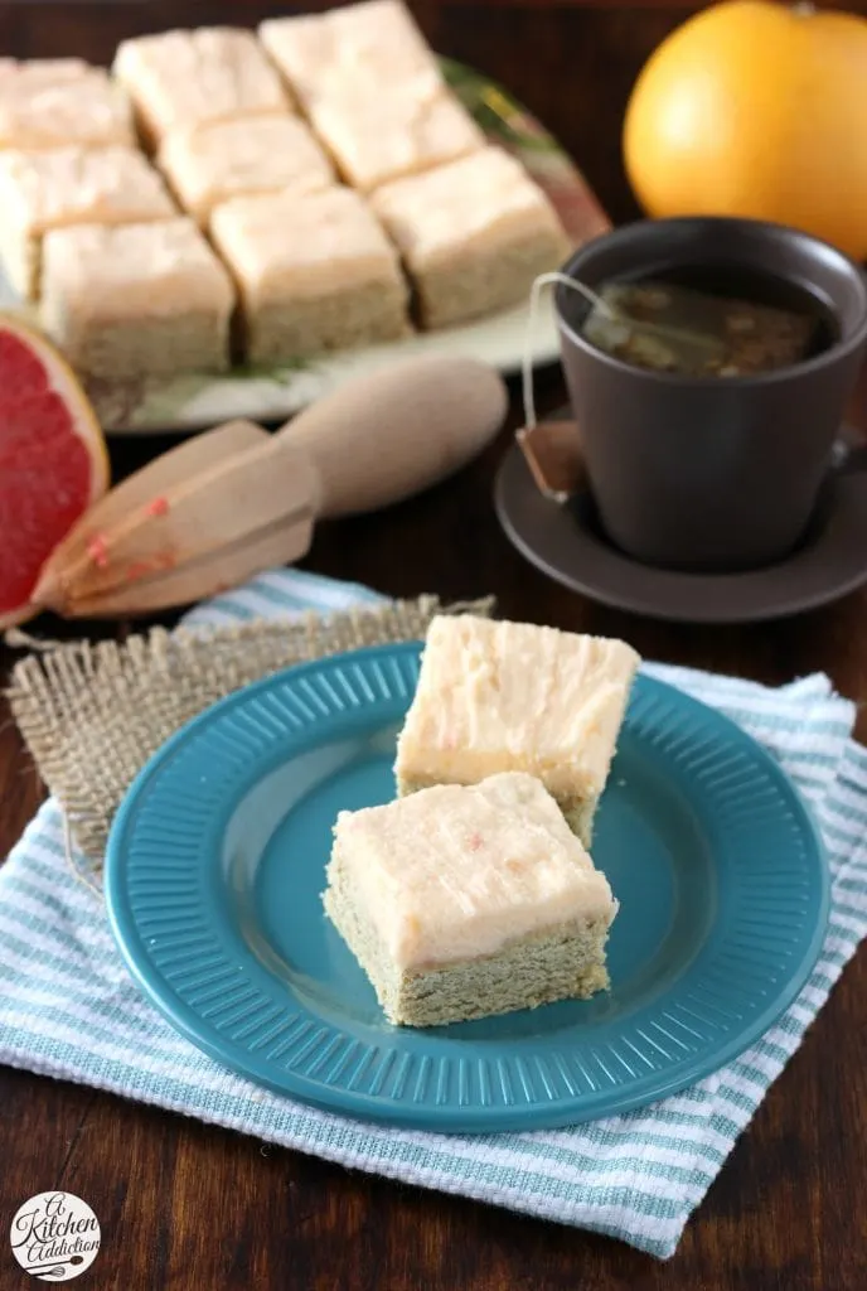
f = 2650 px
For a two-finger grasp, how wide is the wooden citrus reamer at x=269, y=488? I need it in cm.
4.6 cm
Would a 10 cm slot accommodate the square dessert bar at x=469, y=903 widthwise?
Yes
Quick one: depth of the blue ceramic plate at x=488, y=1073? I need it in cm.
62.8 cm
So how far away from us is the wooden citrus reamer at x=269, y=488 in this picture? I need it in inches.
31.7 in
